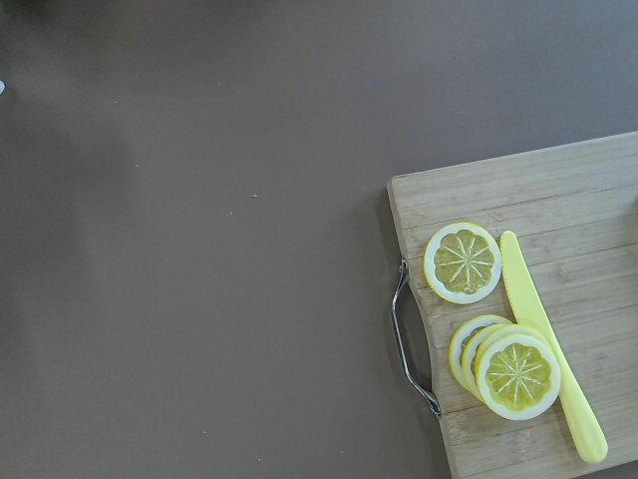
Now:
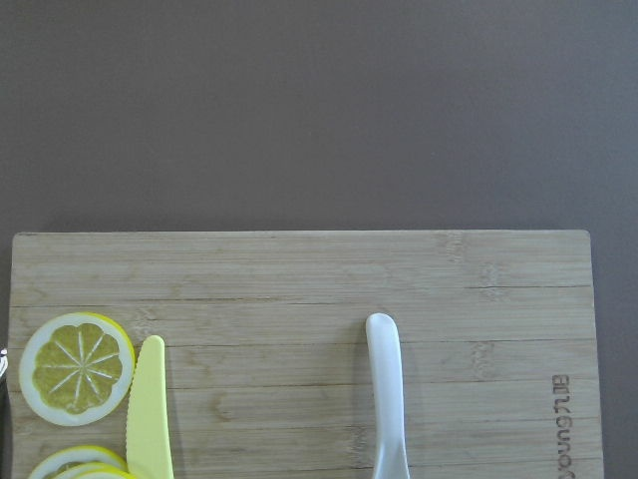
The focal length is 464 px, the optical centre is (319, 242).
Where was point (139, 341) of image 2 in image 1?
[497, 237]
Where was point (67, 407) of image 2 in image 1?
[464, 290]
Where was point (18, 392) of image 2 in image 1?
[426, 287]
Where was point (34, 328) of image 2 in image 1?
[424, 241]
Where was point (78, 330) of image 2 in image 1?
[457, 236]
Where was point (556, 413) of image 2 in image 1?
out of view
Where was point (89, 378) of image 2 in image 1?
[474, 267]
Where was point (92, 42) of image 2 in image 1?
[390, 35]
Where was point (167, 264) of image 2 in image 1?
[500, 180]
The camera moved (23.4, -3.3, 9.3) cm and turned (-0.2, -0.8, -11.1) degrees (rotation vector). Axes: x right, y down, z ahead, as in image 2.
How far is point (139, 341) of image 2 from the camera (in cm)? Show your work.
Match in image 1: (497, 237)
Lens distortion: small
With the camera's turn undone = (497, 237) rotated by (0.2, 0.8, 11.1) degrees = (502, 271)
Parallax in x = 502 - 139 = 363 px
Pixels from centre = 502 - 319 = 183 px
Depth = (focal length * move right - pixels from centre * move ahead) / parallax = (464 * 23.4 - 183 * 9.3) / 363 = (10857.6 - 1701.9) / 363 = 9155.7 / 363 = 25.2 cm
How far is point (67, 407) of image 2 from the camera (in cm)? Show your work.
Match in image 1: (464, 290)
Lens distortion: small
With the camera's turn undone = (464, 290) rotated by (0.2, 0.8, 11.1) degrees = (459, 316)
Parallax in x = 459 - 67 = 392 px
Pixels from centre = 459 - 319 = 140 px
Depth = (focal length * move right - pixels from centre * move ahead) / parallax = (464 * 23.4 - 140 * 9.3) / 392 = (10857.6 - 1302) / 392 = 9555.6 / 392 = 24.4 cm
